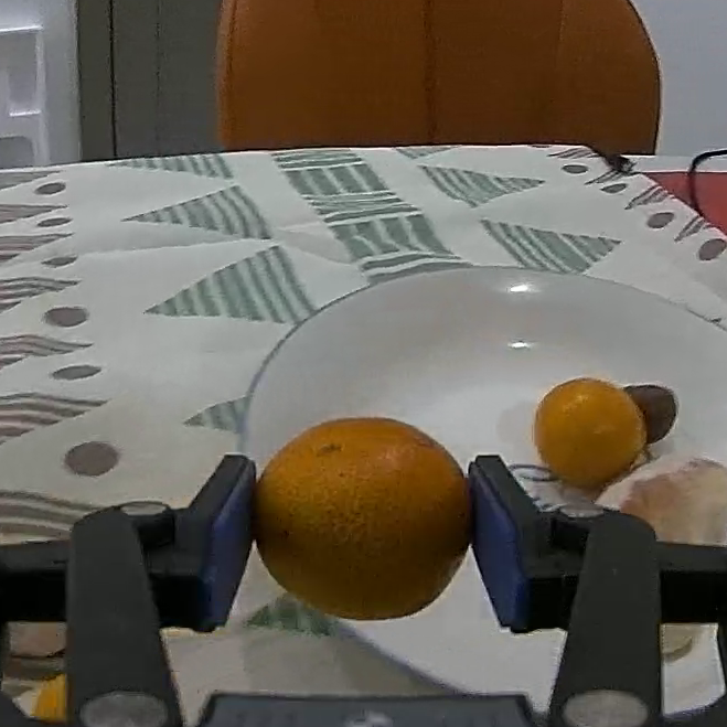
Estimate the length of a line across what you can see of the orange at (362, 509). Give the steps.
Real size ≈ 3.4 cm
Edges: (362, 418), (362, 618)
Size in the image = 618 − 418 = 200 px
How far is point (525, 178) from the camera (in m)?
0.522
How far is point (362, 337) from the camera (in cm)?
30.0
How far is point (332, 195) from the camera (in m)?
0.469
